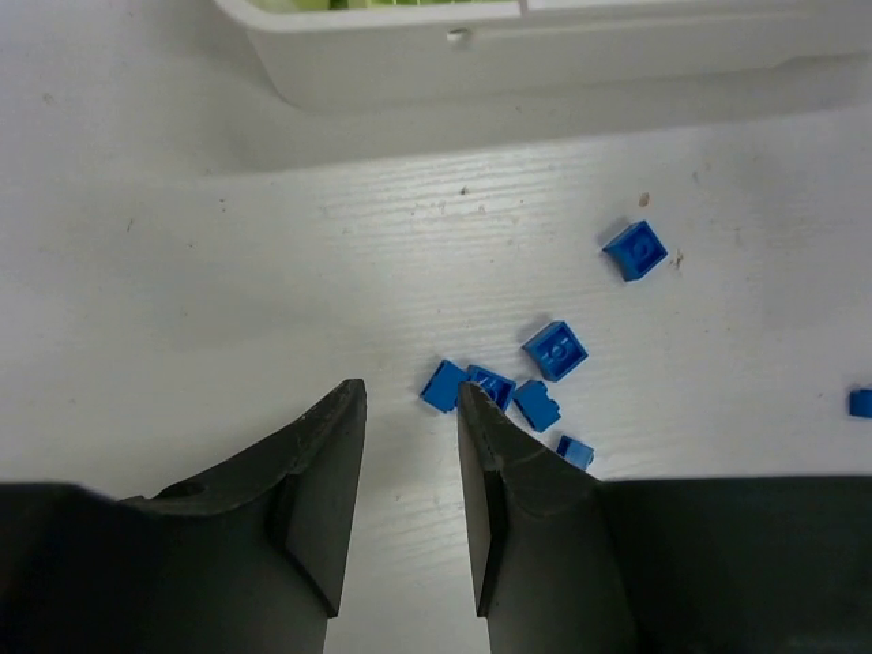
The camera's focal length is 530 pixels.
<question>sideways move needed to align with the small blue lego at 636,251?
Options: 7.8 cm left | 7.8 cm right</question>
<answer>7.8 cm right</answer>
<question>Still short of the small blue lego at 636,251 after the jaws advance 15 cm straight ahead?
Options: No | Yes</question>
<answer>No</answer>
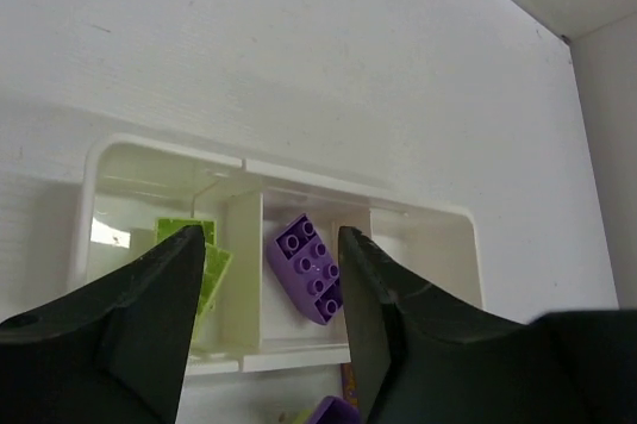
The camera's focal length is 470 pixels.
<question>sideways move needed to align with the white container tray at 141,181?
Options: 7.2 cm right | 7.2 cm left</question>
<answer>7.2 cm left</answer>
<question>Still short of the white container tray at 141,181 after the jaws advance 20 cm straight ahead?
Options: No | Yes</question>
<answer>No</answer>
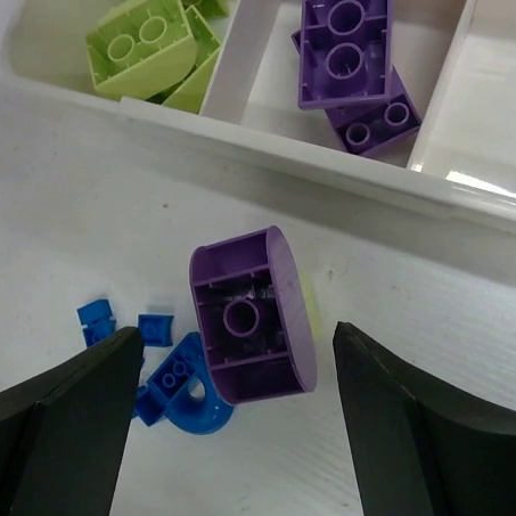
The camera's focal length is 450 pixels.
<question>sideways move needed to align with the small blue lego at 155,327?
Options: 4.3 cm left | 4.3 cm right</question>
<answer>4.3 cm left</answer>
<question>Still short of the white three-part tray at 509,79 after the jaws advance 20 cm straight ahead?
Options: No | Yes</question>
<answer>No</answer>
